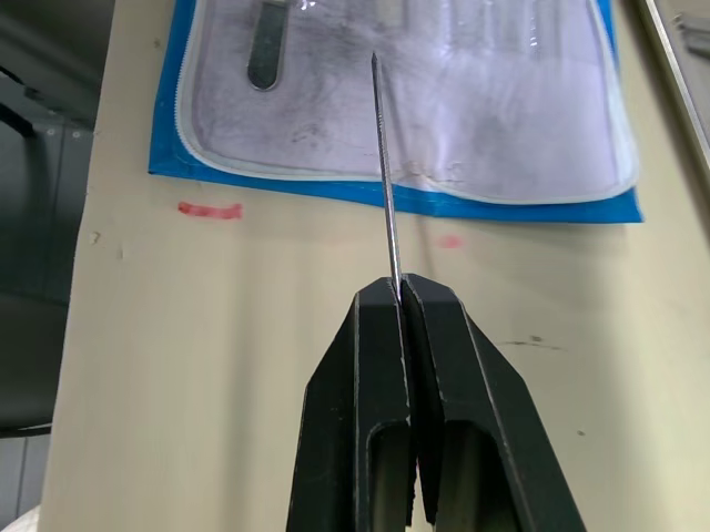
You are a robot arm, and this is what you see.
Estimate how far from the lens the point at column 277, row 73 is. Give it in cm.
14.8cm
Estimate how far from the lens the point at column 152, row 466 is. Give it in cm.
11.7cm
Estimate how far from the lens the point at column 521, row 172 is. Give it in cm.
16.3cm
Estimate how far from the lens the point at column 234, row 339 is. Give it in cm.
13.1cm
